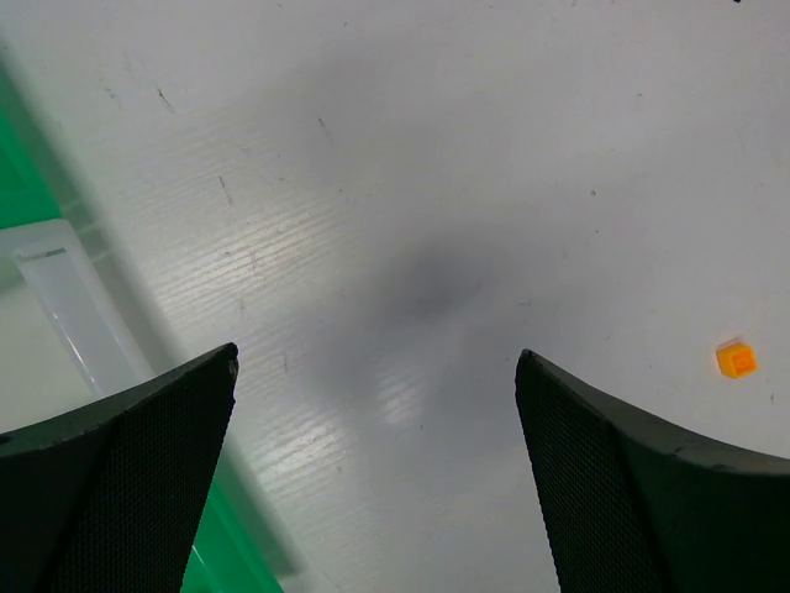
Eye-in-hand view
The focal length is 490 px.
Along the tool axis, the orange-yellow brick at (736, 358) sits beyond the tool tip by 8 centimetres.
To grasp the orange-yellow brick at (736, 358), the jaws have to slide right.
